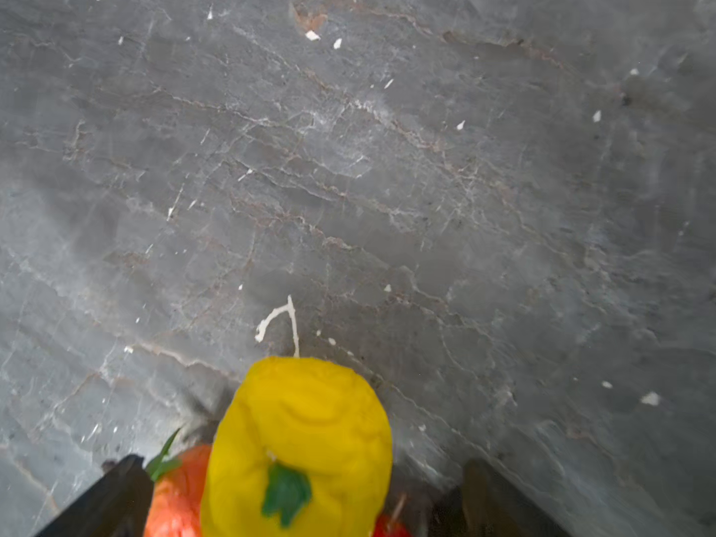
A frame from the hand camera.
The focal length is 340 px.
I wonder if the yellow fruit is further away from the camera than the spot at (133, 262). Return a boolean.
false
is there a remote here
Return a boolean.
false
